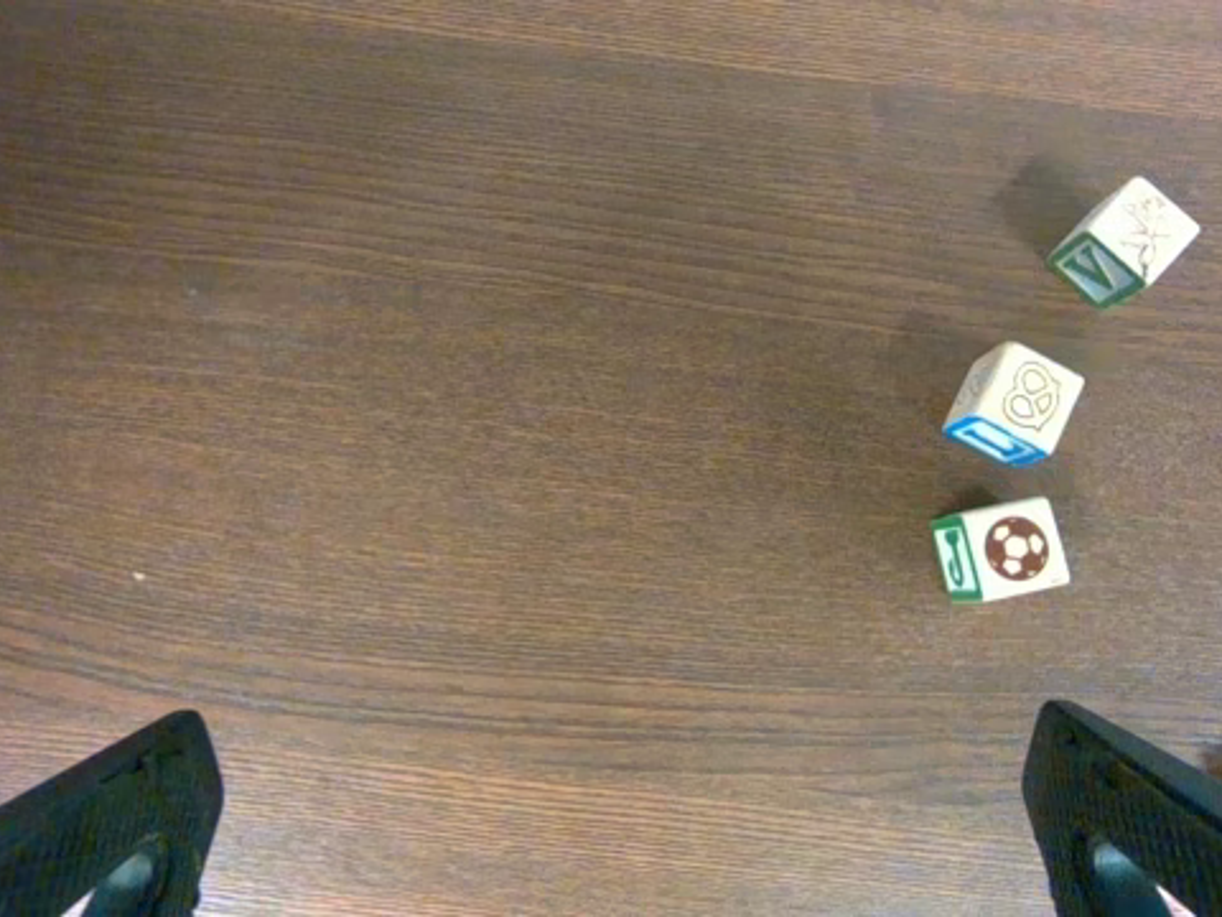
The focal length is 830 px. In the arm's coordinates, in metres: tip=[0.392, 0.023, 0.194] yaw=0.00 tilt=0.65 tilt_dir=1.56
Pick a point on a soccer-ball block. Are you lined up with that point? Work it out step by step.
Soccer-ball block: at (1001, 559)
Spot straight below the gripper: (619, 666)
Offset right in the image ≈ 0.126 m
Offset up in the image ≈ 0.038 m
Image right, in the arm's axes = (cos(yaw), sin(yaw)) = (cos(0.00), sin(0.00)) = (1.000, 0.000)
Image up, in the arm's axes = (-sin(yaw), cos(yaw)) = (0.000, 1.000)
Move = offset right × image right + offset up × image up = 0.126 × (1.000, 0.000) + 0.038 × (0.000, 1.000) = (0.126, 0.038) m
Goal = tip + move = (0.392, 0.023) + (0.126, 0.038) = (0.518, 0.061) m
Distance to move = √(0.126² + 0.038²) = 0.132 m
Lined up (within 0.02 m)? 0.132 ≥ 0.02, so no
